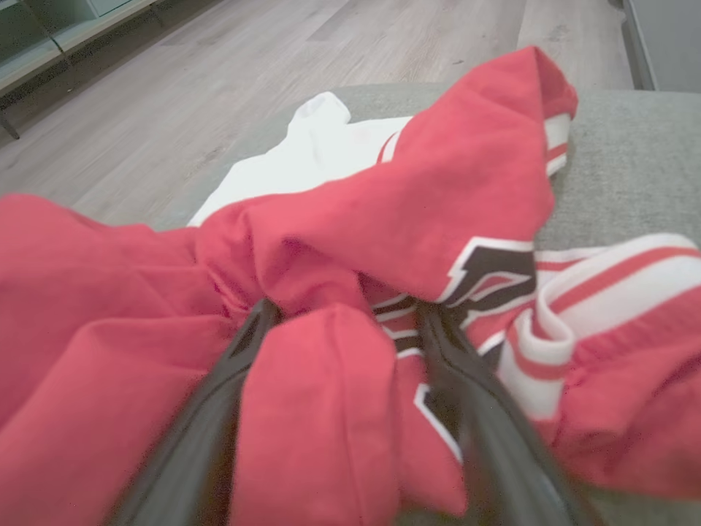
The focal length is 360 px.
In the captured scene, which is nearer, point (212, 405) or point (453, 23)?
point (212, 405)

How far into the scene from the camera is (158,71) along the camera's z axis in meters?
1.32

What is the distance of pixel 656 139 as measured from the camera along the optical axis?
0.519ft

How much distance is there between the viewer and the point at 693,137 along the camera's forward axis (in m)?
0.15

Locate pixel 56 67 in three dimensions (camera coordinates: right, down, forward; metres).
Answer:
(-1.208, -0.806, 1.440)

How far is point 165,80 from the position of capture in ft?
4.10

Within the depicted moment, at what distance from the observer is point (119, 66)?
1405 millimetres

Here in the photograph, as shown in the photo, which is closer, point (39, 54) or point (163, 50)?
point (39, 54)

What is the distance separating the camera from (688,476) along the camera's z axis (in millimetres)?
60

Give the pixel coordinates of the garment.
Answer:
(436,198)

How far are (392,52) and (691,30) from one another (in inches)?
30.69

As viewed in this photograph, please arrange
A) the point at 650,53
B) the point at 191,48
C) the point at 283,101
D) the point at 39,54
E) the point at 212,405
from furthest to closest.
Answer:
the point at 191,48, the point at 39,54, the point at 283,101, the point at 650,53, the point at 212,405

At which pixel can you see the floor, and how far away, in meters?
(244,72), 1.195 meters

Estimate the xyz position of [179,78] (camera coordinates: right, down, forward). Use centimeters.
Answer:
(-59.0, -63.7, 124.1)

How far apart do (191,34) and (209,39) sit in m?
0.15

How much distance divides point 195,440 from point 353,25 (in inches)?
61.50

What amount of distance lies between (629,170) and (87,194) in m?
1.07

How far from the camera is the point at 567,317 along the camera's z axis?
80 millimetres

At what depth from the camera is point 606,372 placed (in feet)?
0.23
